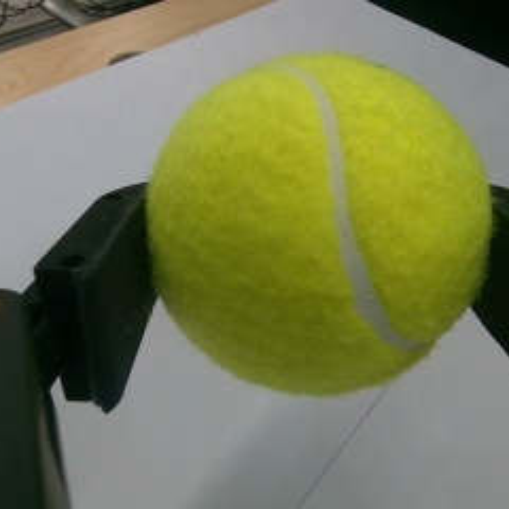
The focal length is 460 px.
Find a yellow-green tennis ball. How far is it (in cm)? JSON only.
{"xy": [319, 213], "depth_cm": 5.8}
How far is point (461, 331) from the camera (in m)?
0.24
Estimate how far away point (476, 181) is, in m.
0.07
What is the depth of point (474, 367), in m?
0.23
